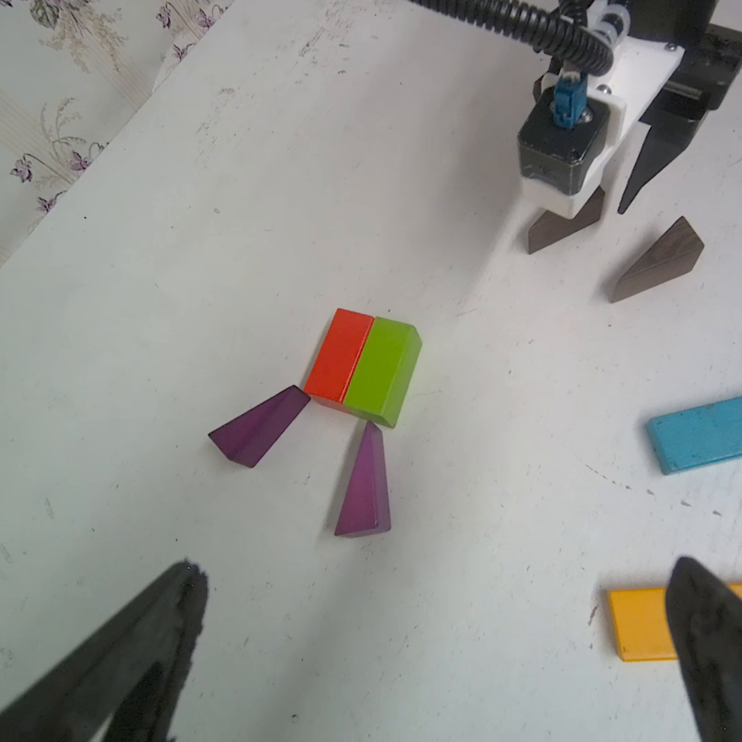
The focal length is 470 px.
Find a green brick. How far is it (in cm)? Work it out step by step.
Location: (384, 369)
Opposite edges: (367, 419), (401, 323)
Size in the image = sqrt((401 - 367)**2 + (419 - 323)**2) = 102 px
True size ~ 6.2 cm
Distance = focal length * true size / size in the image = 470 * 6.2 / 102 = 28.6 cm
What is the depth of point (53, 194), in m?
0.50
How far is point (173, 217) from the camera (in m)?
0.44
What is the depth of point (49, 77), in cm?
47.4
